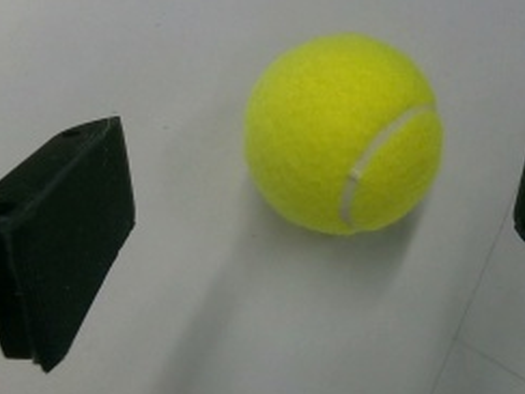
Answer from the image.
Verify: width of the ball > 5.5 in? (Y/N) N
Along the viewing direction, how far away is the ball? about 5.1 in
